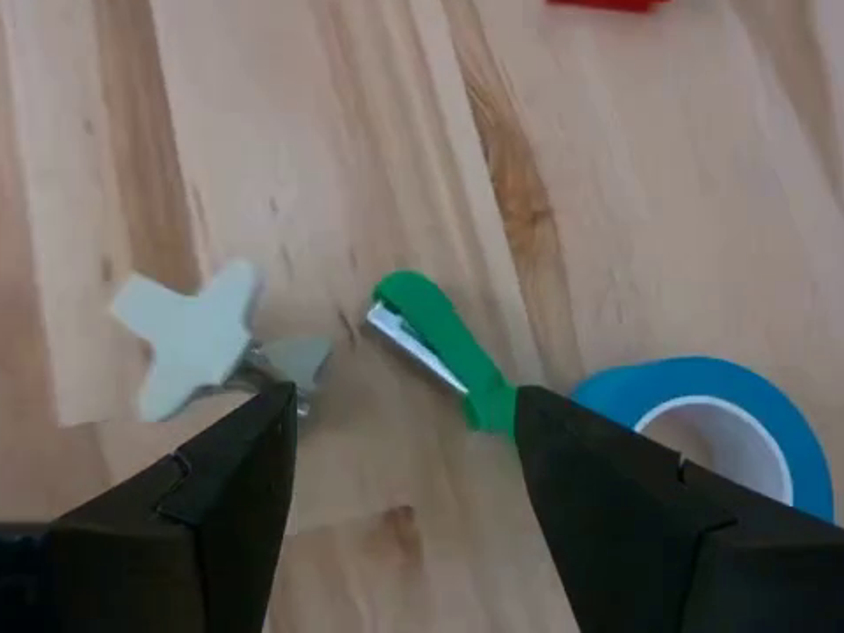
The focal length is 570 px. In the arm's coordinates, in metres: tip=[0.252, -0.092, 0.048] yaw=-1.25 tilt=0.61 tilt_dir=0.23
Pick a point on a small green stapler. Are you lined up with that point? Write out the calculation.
Small green stapler: pixel (438, 347)
Spot straight below the gripper: (385, 437)
Offset right in the image ≈ 0.014 m
Offset up in the image ≈ 0.023 m
Image right, in the arm's axes = (cos(yaw), sin(yaw)) = (cos(-1.25), sin(-1.25)) = (0.315, -0.949)
Image up, in the arm's axes = (-sin(yaw), cos(yaw)) = (0.949, 0.315)
Move = offset right · image right + offset up · image up = 0.014 · (0.315, -0.949) + 0.023 · (0.949, 0.315) = (0.026, -0.006) m
Target = tip + move = (0.252, -0.092) + (0.026, -0.006) = (0.278, -0.098) m
Length of the move = √(0.026² + (-0.006)²) = 0.027 m
Lined up (within 0.02 m)? 0.027 ≥ 0.02, so no
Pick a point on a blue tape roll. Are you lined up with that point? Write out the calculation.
Blue tape roll: pixel (705, 422)
Spot straight below the gripper: (385, 437)
Offset right in the image ≈ 0.085 m
Offset up in the image ≈ 0.002 m
Image right, in the arm's axes = (cos(yaw), sin(yaw)) = (cos(-1.25), sin(-1.25)) = (0.315, -0.949)
Image up, in the arm's axes = (-sin(yaw), cos(yaw)) = (0.949, 0.315)
Move = offset right · image right + offset up · image up = 0.085 · (0.315, -0.949) + 0.002 · (0.949, 0.315) = (0.029, -0.080) m
Target = tip + move = (0.252, -0.092) + (0.029, -0.080) = (0.281, -0.172) m
Length of the move = √(0.029² + (-0.080)²) = 0.085 m
Lined up (within 0.02 m)? 0.085 ≥ 0.02, so no
